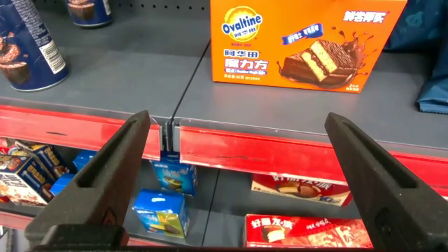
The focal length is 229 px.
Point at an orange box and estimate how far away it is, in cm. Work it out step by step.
Position in the image: (308, 42)
Endpoints: (211, 46), (383, 46)
Span in the image = 383 − 211 = 172 px
Real span ≈ 18.6 cm
Depth = focal length × real span ÷ span in the image = 229 × 18.6 ÷ 172 = 24.8 cm
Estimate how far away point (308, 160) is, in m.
0.234
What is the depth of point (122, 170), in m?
0.086
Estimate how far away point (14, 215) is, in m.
0.603
